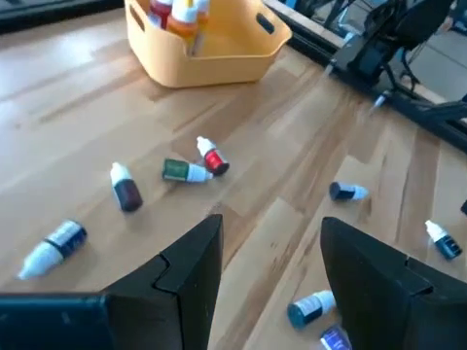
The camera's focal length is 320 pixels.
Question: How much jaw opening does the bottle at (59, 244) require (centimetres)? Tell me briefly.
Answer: To fit around the bottle at (59, 244), the fingers should spread 1.9 cm.

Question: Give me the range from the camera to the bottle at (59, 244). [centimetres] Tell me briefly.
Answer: Seen from the camera, the bottle at (59, 244) lies at a depth of 22.2 cm.

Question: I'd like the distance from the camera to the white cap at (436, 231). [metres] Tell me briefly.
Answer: The white cap at (436, 231) sits 0.378 m from the camera.

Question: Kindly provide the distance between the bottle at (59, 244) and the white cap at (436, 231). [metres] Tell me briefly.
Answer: distance from the bottle at (59, 244) to the white cap at (436, 231) is roughly 0.393 m

